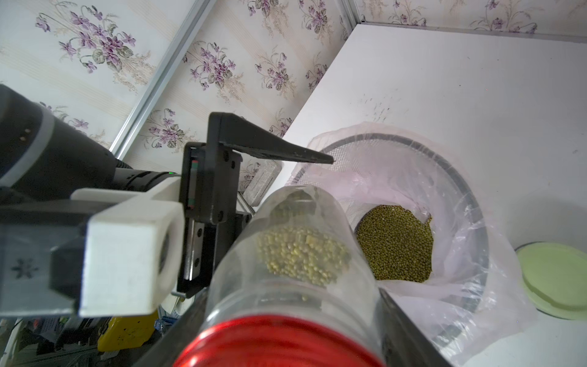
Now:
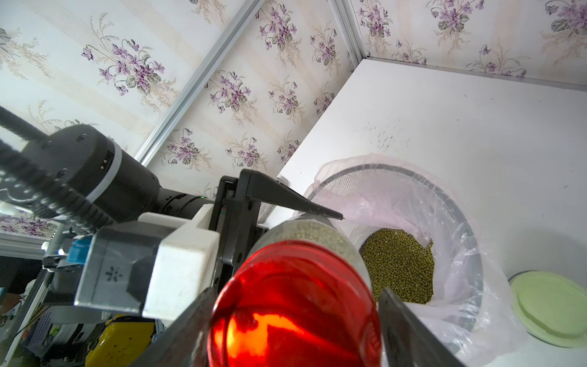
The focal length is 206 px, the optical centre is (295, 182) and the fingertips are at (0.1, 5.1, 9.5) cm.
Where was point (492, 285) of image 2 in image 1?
[499, 262]
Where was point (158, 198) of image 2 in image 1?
[115, 177]
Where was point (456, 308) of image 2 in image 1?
[458, 288]
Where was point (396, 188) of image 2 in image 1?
[392, 160]
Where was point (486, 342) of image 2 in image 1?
[491, 323]
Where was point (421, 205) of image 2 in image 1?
[419, 176]
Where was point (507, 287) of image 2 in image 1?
[516, 262]
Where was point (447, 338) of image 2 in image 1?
[447, 320]
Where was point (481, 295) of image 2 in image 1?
[487, 272]
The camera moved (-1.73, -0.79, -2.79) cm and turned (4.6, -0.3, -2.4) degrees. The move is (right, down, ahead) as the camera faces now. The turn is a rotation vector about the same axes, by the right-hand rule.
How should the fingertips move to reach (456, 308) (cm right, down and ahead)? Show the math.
In image 1: (458, 288)
Lens distortion: small, but non-square pixels can throw off triangulation
Depth by eye ≈ 19.3 cm
Right of the camera ≈ 15.1 cm
Down from the camera ≈ 11.1 cm
From the fingertips = (right, down, depth) - fingertips = (15.1, 11.1, 19.3) - (0.1, 5.1, 9.5) = (15.0, 6.0, 9.8) cm
If I closed now, would that point be between the fingertips? no
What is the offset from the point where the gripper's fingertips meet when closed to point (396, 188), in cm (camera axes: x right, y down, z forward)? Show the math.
In image 1: (392, 160)
Lens distortion: small
Corrected for the turn = (392, 160) rotated by (-4.6, 0.3, 2.4) degrees = (393, 181)
Shift in y = 181 - 188 = -7 px, too small to triangulate
Depth by eye ≈ 28.8 cm
Right of the camera = (x - centre x) · depth / focal length = (396 - 295) · 28.8 / 206 = 14.1 cm
Down from the camera = (y - centre y) · depth / focal length = (188 - 182) · 28.8 / 206 = 0.8 cm
From the fingertips = (right, down, depth) - fingertips = (14.1, 0.8, 28.8) - (0.1, 5.1, 9.5) = (14.0, -4.3, 19.3) cm
If I closed now, would that point be between the fingertips? no
